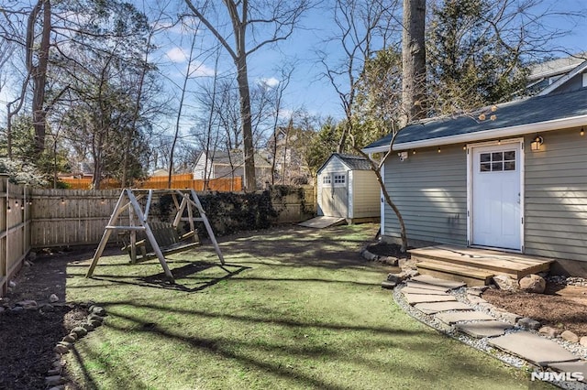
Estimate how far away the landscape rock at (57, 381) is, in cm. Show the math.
Edges: (45, 382), (66, 379)
Real span ≈ 14.4 cm
Apparent span = sqrt((66 - 45)^2 + (382 - 379)^2) = 21 px
Focal length ≈ 330 px
Depth = focal length * real span / apparent span = 330 * 14.4 / 21 = 226.3 cm
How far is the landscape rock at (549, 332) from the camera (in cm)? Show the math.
Edges: (539, 329), (560, 335)
Real span ≈ 19.7 cm
Apparent span = sqrt((560 - 539)^2 + (335 - 329)^2) = 22 px
Depth = focal length * real span / apparent span = 330 * 19.7 / 22 = 295.5 cm
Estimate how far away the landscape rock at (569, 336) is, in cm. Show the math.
Edges: (560, 333), (579, 339)
Real span ≈ 16.5 cm
Apparent span = sqrt((579 - 560)^2 + (339 - 333)^2) = 20 px
Depth = focal length * real span / apparent span = 330 * 16.5 / 20 = 272.2 cm
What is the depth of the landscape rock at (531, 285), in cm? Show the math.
Edges: (518, 283), (546, 283)
Real span ≈ 35.5 cm
Apparent span = 546 - 518 = 28 px
Depth = focal length * real span / apparent span = 330 * 35.5 / 28 = 418.4 cm
